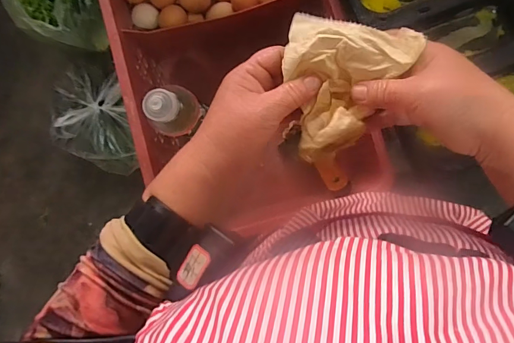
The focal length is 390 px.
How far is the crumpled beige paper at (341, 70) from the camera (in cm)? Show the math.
Edges: (308, 14), (308, 162)
Real size ≈ 11.9 cm
Size in pixels = 162 - 14 = 148 px
Distance from the camera = focal length * real size / size in pixels = 390 * 11.9 / 148 = 31.4 cm
